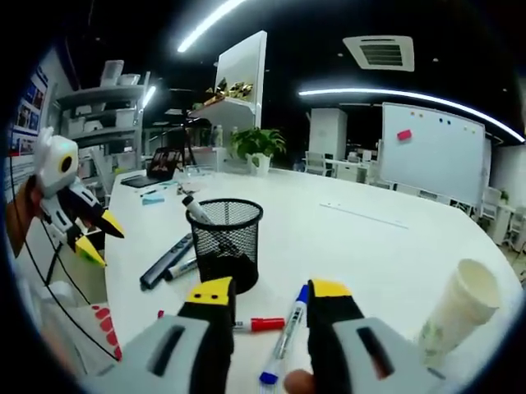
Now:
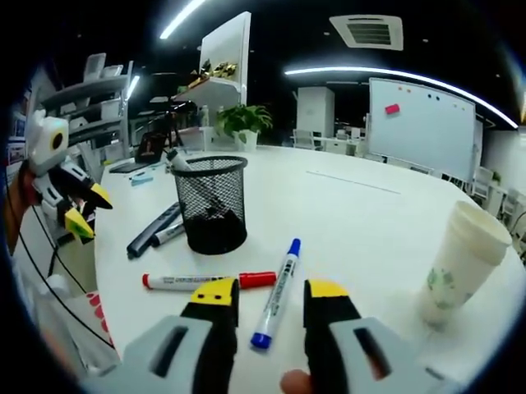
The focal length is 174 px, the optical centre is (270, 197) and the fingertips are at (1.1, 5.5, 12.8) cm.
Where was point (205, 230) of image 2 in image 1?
[217, 267]
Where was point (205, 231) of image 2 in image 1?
[217, 269]
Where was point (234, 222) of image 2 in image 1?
[247, 266]
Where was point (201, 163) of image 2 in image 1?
[216, 206]
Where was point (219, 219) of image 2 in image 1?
[231, 257]
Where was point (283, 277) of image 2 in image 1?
[291, 324]
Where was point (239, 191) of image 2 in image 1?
[254, 241]
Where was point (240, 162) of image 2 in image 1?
[256, 211]
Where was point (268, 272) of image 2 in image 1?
[277, 319]
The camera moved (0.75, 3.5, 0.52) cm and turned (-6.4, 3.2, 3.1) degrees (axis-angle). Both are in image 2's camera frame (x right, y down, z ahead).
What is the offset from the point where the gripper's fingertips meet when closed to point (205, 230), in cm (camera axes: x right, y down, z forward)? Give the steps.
In image 1: (217, 267)
Lens distortion: too large to triangulate
Depth: about 17.2 cm
Right of the camera: about -7.0 cm
Down from the camera: about 3.5 cm
Offset = (right, down, depth) - fingertips = (-7.0, 3.5, 17.2) - (1.1, 5.5, 12.8) = (-8.1, -2.0, 4.4) cm
If I closed now, would that point be between the fingertips? no
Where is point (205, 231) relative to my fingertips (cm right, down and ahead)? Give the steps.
In image 1: (217, 269)
Lens distortion: too large to triangulate
Depth: about 17.3 cm
Right of the camera: about -7.0 cm
Down from the camera: about 3.7 cm
Offset = (right, down, depth) - fingertips = (-7.0, 3.7, 17.3) - (1.1, 5.5, 12.8) = (-8.1, -1.8, 4.5) cm
If I closed now, would that point be between the fingertips? no
